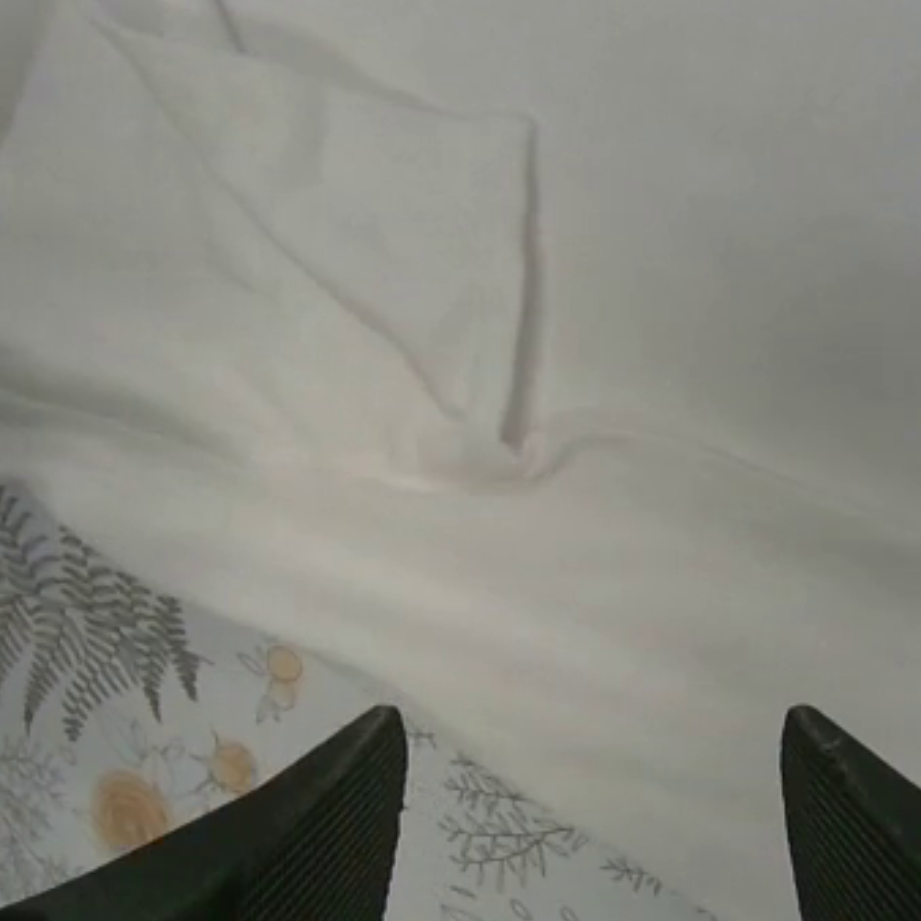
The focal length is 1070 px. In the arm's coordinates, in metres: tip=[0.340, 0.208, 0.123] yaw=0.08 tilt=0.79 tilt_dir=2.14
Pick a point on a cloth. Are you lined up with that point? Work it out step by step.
Cloth: pixel (609, 609)
Where the gripper would land if lowered vertically: (800, 597)
Error right in the image ~ -0.049 m
Error up in the image ~ -0.007 m
Image right, in the arm's axes = (cos(yaw), sin(yaw)) = (cos(0.08), sin(0.08)) = (0.997, 0.080)
Image up, in the arm's axes = (-sin(yaw), cos(yaw)) = (-0.080, 0.997)
Move = error right * image right + error up * image up = -0.049 * (0.997, 0.080) + (-0.007) * (-0.080, 0.997) = (-0.048, -0.011) m
Goal = tip + move = (0.340, 0.208) + (-0.048, -0.011) = (0.292, 0.197) m
Distance to move = sqrt((-0.048)**2 + (-0.011)**2) = 0.049 m
Lined up (within 0.02 m)? 0.049 >= 0.02, so no
